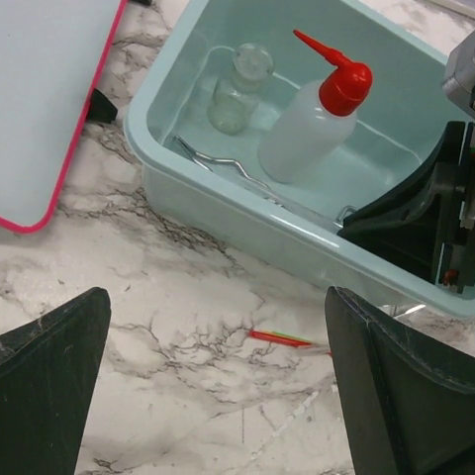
Is the bottle at (235, 99) more than 0.06 m wide, edge to edge? -> No.
Which is the far one, the lid at (345, 88) or the teal bin? -> teal bin
